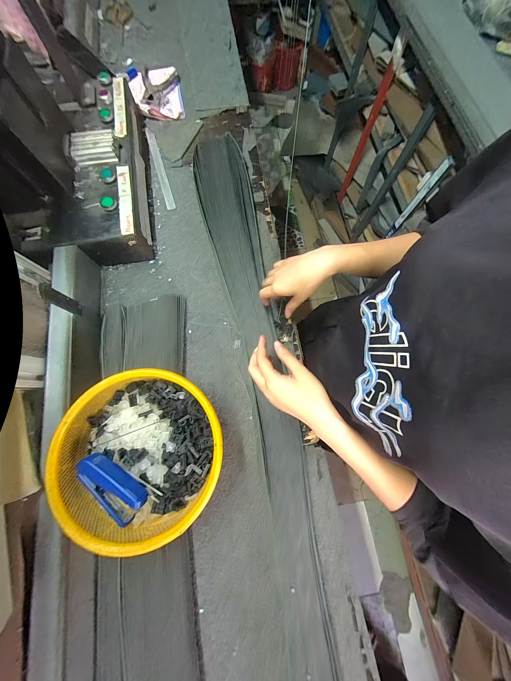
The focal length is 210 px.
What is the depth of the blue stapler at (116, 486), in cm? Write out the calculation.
Edge pixels: (84, 458), (138, 512)
Real size ~ 11.1 cm
Size in pixels = sqrt((138 - 84)**2 + (512 - 458)**2) = 76 px
Distance = focal length * real size / size in pixels = 210 * 11.1 / 76 = 30.7 cm
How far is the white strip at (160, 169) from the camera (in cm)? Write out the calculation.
Edge pixels: (147, 128), (172, 210)
Real size ~ 21.8 cm
Size in pixels = sqrt((172 - 147)**2 + (210 - 128)**2) = 86 px
Distance = focal length * real size / size in pixels = 210 * 21.8 / 86 = 53.2 cm
